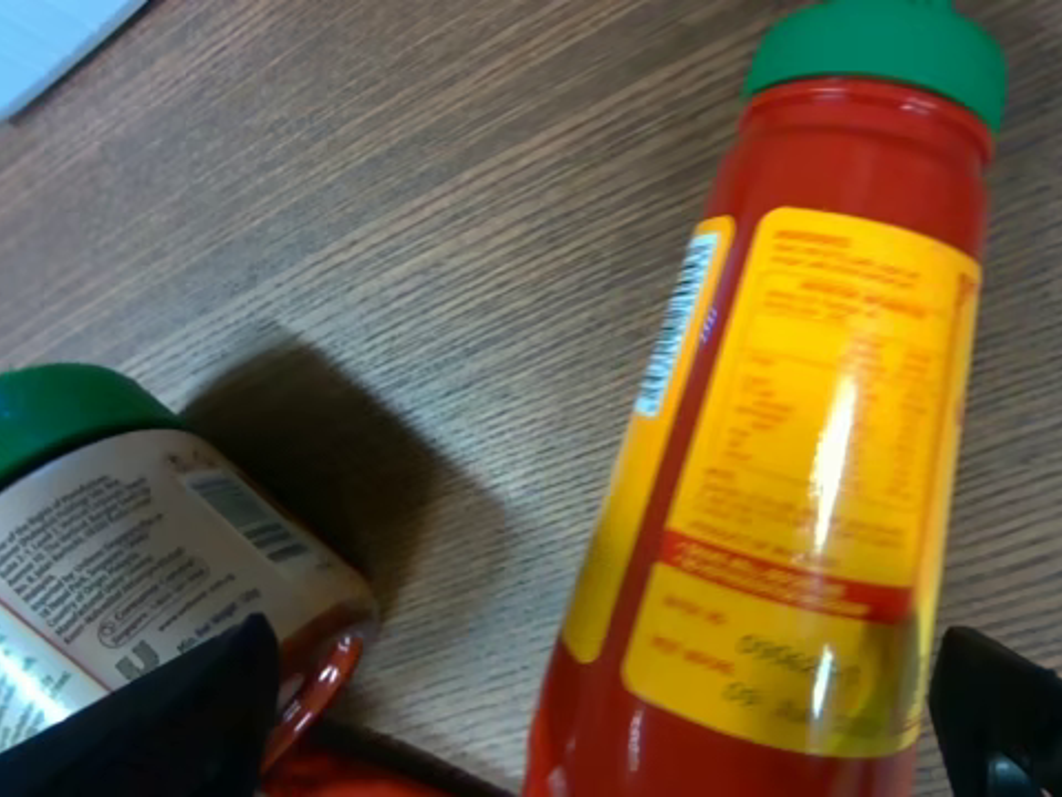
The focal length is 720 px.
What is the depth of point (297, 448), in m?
0.181
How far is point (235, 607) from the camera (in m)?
0.130
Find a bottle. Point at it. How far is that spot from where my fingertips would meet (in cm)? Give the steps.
Where the fingertips would meet: at (602, 659), depth ≈ 9.5 cm
Bottle: at (735, 685), depth ≈ 9.6 cm
Ahead = object depth - fingertip depth = 9.6 - 9.5 = 0.1 cm
Right of the fingertips ≈ 1.8 cm
Down from the fingertips ≈ 0.4 cm
Straight-line distance = √(ahead² + right² + down²) = √(0.1² + 1.8² + 0.4²) = 1.8 cm
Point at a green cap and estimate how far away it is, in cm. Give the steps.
Position in the image: (908, 43)
Opposite edges: (769, 35), (1005, 71)
Size in pixels = √((1005 - 769)² + (71 - 35)²) = 239 px
Real size ≈ 3.7 cm
Depth = focal length · real size / size in pixels = 720 · 3.7 / 239 = 11.1 cm
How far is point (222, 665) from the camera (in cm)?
8.2
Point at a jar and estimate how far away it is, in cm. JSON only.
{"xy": [102, 545], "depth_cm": 12.7}
